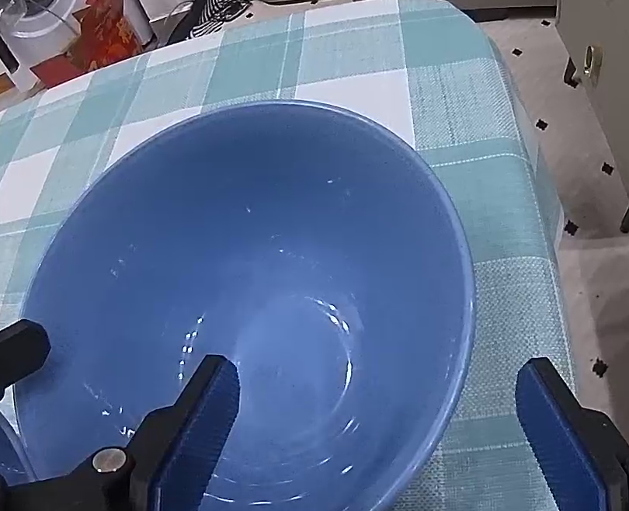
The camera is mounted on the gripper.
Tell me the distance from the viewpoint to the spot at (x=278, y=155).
19.0 cm

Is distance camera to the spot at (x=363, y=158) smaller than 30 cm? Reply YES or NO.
YES

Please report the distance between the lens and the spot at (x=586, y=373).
56.4 cm

